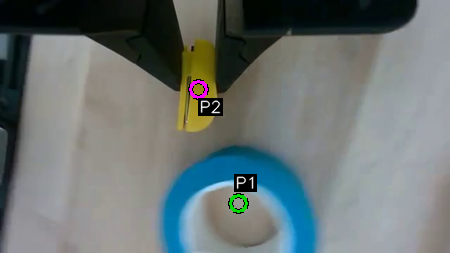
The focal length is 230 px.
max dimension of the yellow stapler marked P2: 4 cm
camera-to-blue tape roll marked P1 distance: 10 cm
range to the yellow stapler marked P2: 9 cm
